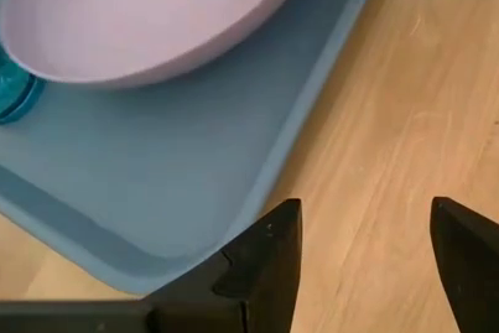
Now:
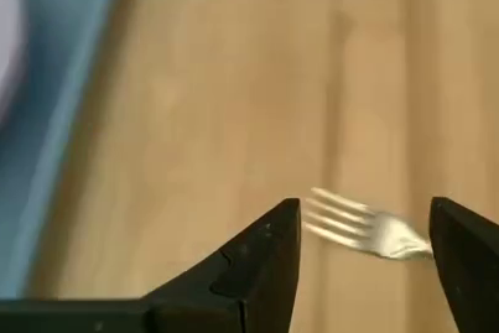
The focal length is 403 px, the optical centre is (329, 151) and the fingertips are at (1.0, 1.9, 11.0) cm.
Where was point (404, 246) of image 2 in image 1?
out of view
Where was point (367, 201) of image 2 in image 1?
out of view
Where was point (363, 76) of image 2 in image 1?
out of view
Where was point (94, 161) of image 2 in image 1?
[348, 82]
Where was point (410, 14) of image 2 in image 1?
out of view
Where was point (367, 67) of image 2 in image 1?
out of view
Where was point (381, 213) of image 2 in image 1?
out of view
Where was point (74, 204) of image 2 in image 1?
[323, 115]
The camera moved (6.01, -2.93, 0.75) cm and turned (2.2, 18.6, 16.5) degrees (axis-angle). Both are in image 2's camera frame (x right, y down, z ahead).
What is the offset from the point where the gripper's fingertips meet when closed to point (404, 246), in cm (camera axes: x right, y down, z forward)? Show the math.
Same point in image 1: out of view, so can't triangulate
Depth ≈ 21.9 cm
Right of the camera = (x - centre x) · depth / focal length = (404 - 329) · 21.9 / 403 = 4.1 cm
Down from the camera = (y - centre y) · depth / focal length = (246 - 151) · 21.9 / 403 = 5.2 cm
From the fingertips = (right, down, depth) - fingertips = (4.1, 5.2, 21.9) - (1.0, 1.9, 11.0) = (3.1, 3.3, 10.9) cm
Between the fingers? no
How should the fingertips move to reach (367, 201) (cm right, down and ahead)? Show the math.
Same point in image 1: out of view, so can't triangulate
Depth ≈ 22.9 cm
Right of the camera = (x - centre x) · depth / focal length = (367 - 329) · 22.9 / 403 = 2.2 cm
Down from the camera = (y - centre y) · depth / focal length = (201 - 151) · 22.9 / 403 = 2.8 cm
From the fingertips = (right, down, depth) - fingertips = (2.2, 2.8, 22.9) - (1.0, 1.9, 11.0) = (1.2, 0.9, 11.9) cm
Between the fingers? no
